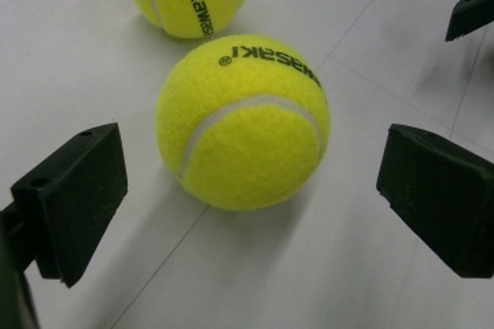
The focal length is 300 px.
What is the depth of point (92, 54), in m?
0.165
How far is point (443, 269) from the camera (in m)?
0.139
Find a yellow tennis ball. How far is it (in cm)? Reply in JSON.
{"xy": [244, 113], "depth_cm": 8.6}
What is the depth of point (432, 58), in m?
0.222
